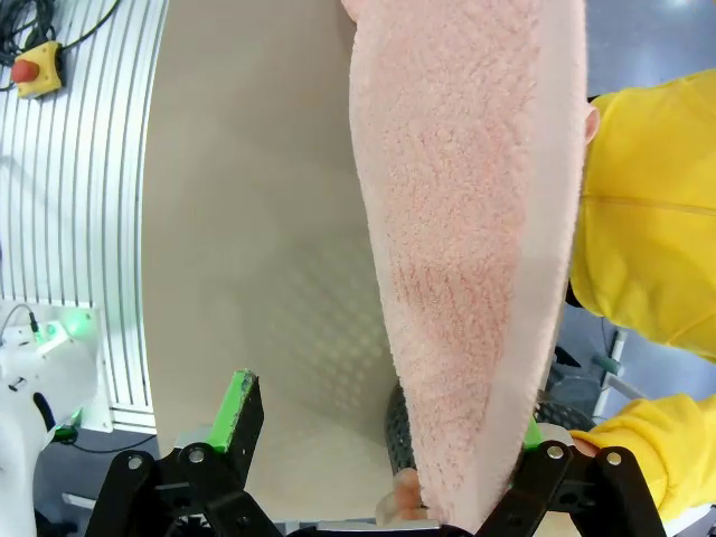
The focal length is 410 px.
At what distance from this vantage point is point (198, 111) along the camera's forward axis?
16.74 inches

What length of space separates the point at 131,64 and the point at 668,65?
2.326m

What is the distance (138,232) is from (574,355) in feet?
6.019

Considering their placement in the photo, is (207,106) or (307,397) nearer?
(207,106)

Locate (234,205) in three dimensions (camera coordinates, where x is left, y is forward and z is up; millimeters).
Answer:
(148, 457, 84)

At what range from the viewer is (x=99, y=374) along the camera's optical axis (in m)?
0.597

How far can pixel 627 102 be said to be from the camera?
0.467 meters

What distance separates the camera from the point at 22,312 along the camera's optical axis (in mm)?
538

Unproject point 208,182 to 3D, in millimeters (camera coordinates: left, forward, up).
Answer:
(178, 446, 110)

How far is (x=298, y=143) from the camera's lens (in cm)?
45.5

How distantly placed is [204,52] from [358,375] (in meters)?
0.458

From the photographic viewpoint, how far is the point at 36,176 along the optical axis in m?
0.514

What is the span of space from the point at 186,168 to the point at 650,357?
2351 mm

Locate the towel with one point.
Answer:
(470,224)

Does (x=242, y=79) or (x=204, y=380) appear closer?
(x=242, y=79)

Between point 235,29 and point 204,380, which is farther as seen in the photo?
point 204,380

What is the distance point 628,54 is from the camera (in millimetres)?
1413

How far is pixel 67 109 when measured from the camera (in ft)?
1.650
